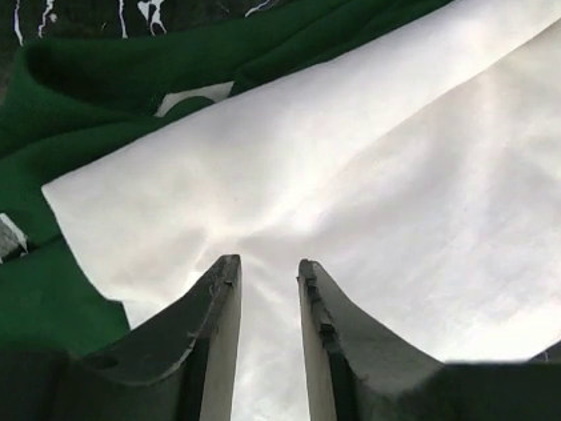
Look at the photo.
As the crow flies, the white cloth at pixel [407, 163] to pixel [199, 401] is 15.6 centimeters.
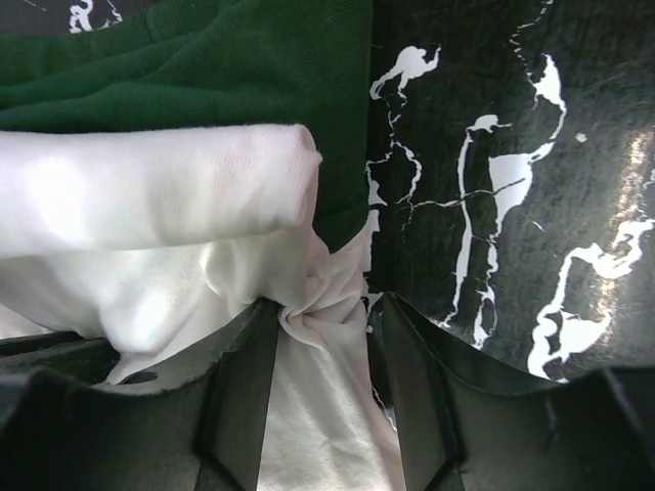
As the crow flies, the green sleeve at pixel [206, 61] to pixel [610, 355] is 16.5 centimeters.
